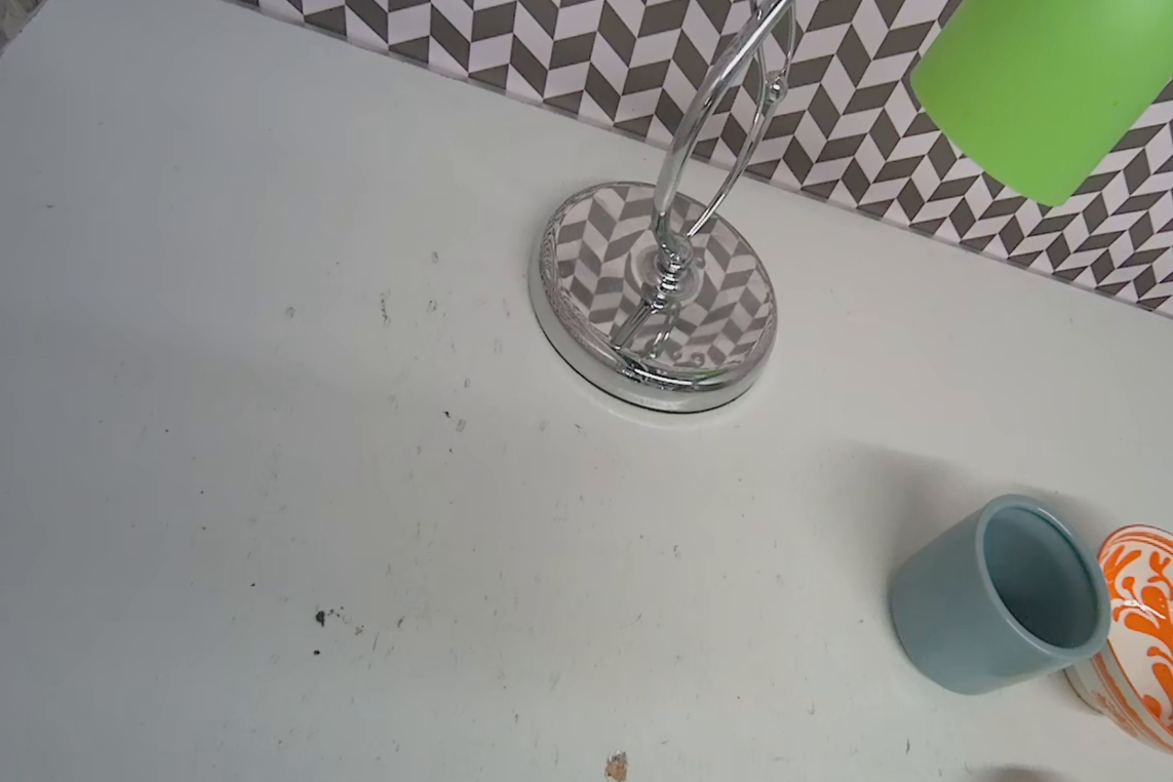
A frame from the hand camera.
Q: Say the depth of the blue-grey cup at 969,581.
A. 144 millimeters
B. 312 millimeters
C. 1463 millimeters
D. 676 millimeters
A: B
